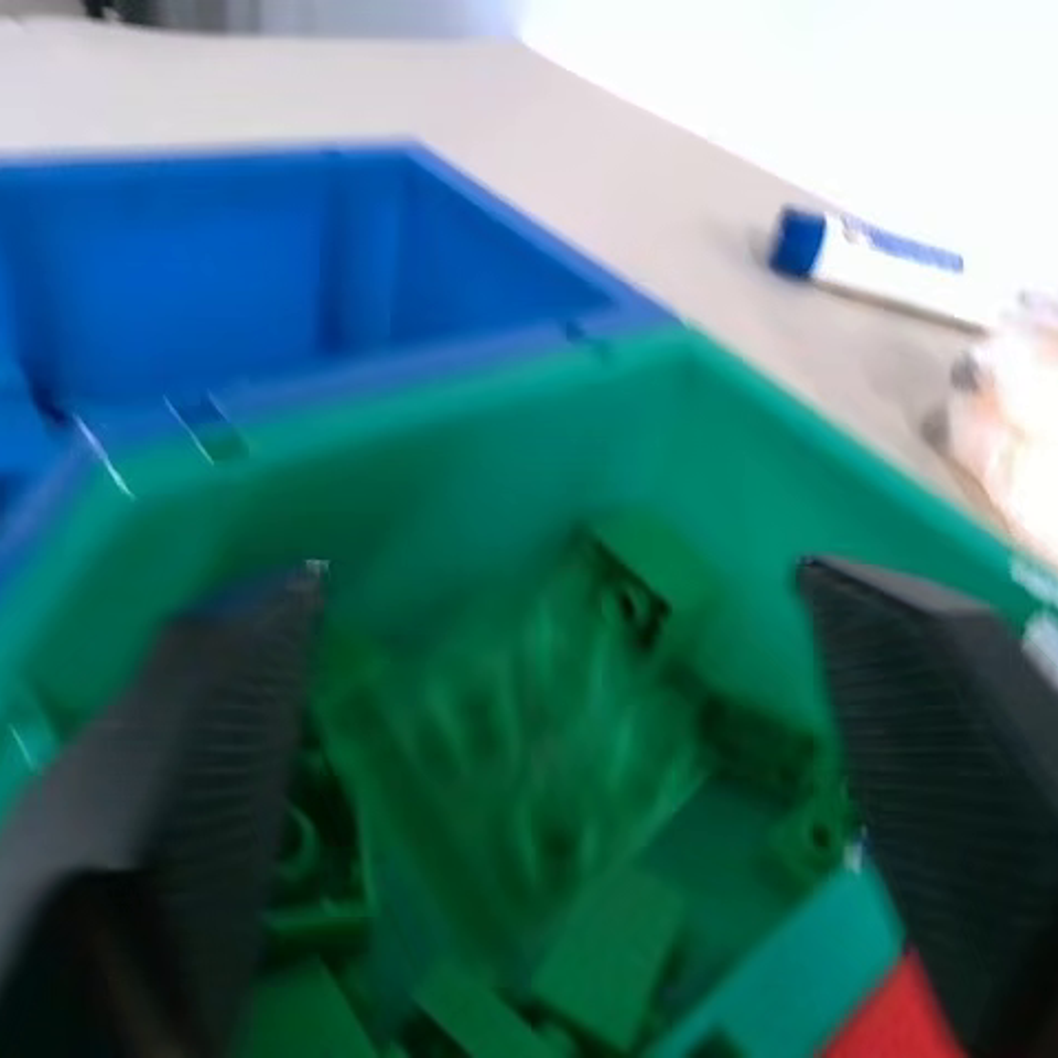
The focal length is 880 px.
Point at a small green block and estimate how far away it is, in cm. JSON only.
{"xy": [598, 981], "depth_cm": 15.4}
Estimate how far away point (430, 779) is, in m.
0.195
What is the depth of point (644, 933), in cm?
16.4
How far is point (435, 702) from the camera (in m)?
0.211
